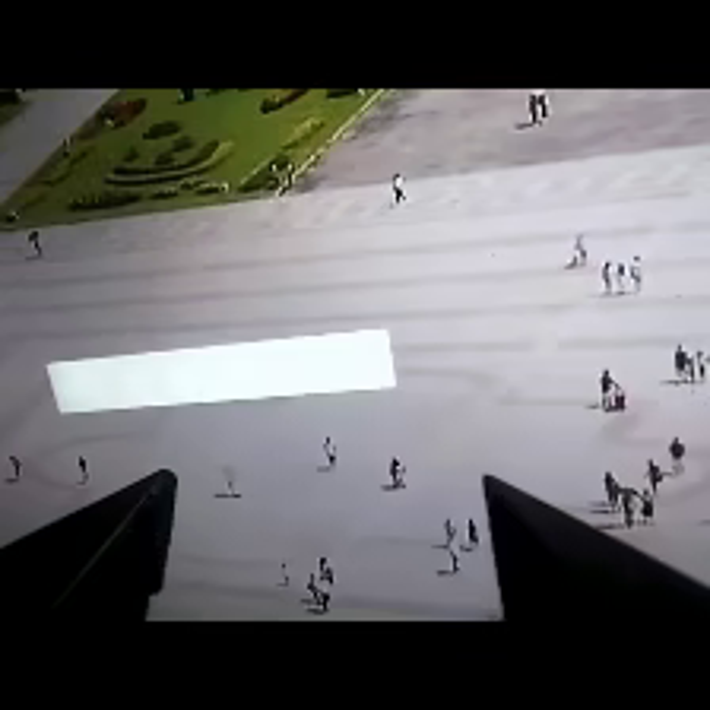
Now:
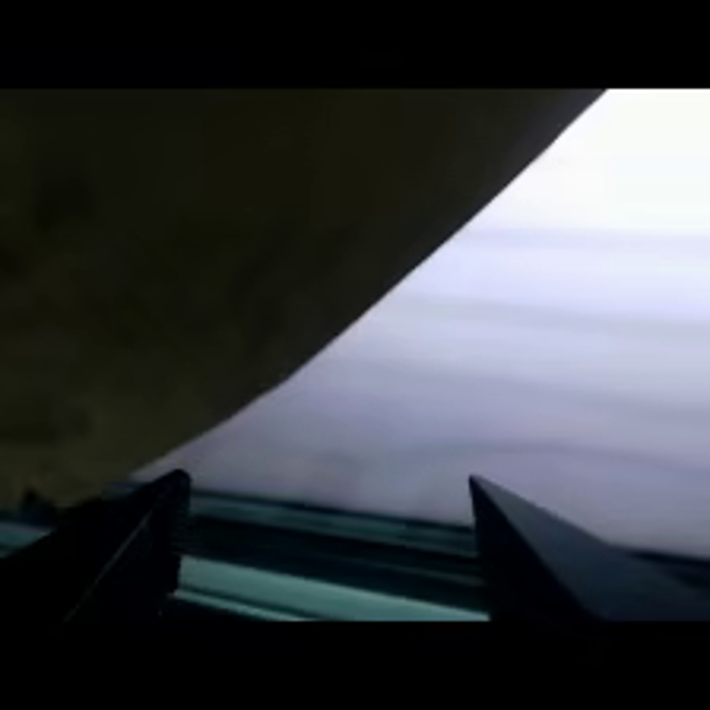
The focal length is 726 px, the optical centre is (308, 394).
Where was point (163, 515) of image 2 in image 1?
on the gripper
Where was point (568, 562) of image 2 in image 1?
on the gripper
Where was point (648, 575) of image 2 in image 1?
on the gripper
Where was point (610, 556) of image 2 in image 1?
on the gripper
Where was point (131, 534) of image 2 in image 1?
on the gripper
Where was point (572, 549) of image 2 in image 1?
on the gripper
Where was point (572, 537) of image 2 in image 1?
on the gripper
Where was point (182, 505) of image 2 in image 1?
on the gripper
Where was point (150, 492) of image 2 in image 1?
on the gripper
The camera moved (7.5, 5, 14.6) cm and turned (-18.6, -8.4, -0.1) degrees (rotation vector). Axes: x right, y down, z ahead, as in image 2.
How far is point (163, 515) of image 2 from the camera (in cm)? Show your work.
In image 1: it moves with the camera, so can't triangulate
Depth ≈ 14.7 cm
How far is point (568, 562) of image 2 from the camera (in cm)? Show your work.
In image 1: it moves with the camera, so can't triangulate
Depth ≈ 11.8 cm
